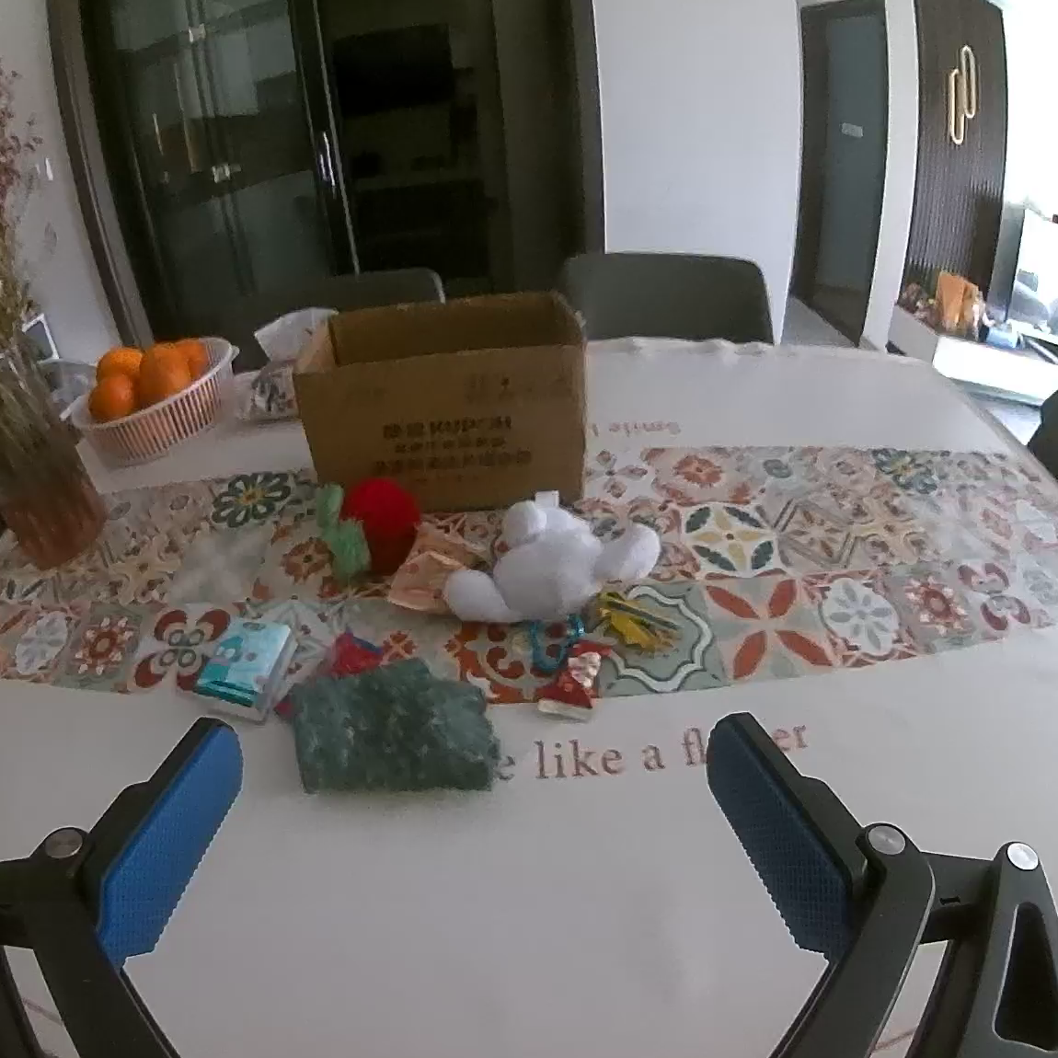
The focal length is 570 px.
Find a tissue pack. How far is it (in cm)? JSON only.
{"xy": [248, 660], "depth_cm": 37.2}
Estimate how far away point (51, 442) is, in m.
0.473
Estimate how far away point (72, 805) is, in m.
0.313
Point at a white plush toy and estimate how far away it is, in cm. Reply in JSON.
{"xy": [547, 568], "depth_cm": 37.8}
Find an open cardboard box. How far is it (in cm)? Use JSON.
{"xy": [446, 407], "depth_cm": 43.1}
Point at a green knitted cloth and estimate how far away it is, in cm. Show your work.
Pixel: (391, 738)
Endpoints: (293, 727), (490, 723)
Size in the image = sqrt((490 - 293)^2 + (727 - 723)^2) = 197 px
Physical size ≈ 11.9 cm
Distance = focal length * physical size / size in the image = 570 * 11.9 / 197 = 34.4 cm
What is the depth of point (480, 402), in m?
0.429
